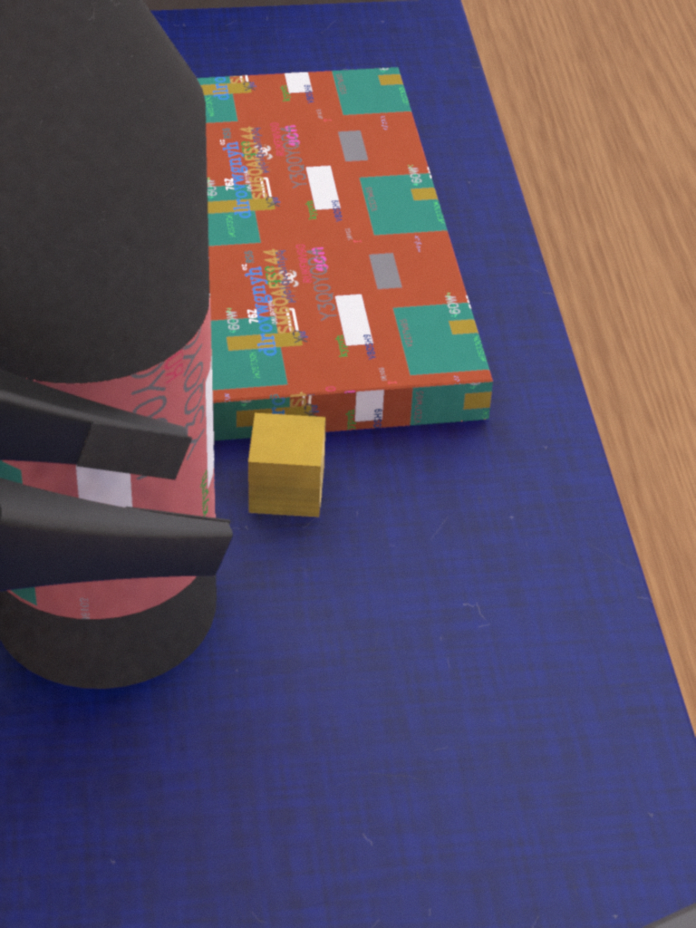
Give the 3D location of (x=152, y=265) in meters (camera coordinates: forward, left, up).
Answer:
(0.615, 0.061, 0.062)

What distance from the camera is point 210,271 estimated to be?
88.9cm

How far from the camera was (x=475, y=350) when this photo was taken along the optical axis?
855mm

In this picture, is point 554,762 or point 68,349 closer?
point 68,349

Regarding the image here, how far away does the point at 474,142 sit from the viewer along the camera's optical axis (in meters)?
1.010

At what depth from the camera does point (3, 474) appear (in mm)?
676

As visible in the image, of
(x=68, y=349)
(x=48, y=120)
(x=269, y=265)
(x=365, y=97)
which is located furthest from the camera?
(x=365, y=97)

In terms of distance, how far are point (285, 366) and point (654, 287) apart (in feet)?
3.910

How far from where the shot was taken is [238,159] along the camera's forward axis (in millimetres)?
953

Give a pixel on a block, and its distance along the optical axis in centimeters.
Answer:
[286, 465], 79.3 centimeters

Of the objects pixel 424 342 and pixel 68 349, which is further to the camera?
pixel 424 342

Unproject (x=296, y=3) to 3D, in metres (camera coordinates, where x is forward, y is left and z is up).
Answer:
(1.289, 0.034, 0.304)

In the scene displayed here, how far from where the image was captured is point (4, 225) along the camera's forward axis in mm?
594

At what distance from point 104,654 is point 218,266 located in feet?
0.757

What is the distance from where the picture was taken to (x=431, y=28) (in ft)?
3.569

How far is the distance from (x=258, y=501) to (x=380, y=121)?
0.259 meters

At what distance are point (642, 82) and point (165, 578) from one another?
1657 millimetres

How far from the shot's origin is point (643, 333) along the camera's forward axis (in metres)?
1.926
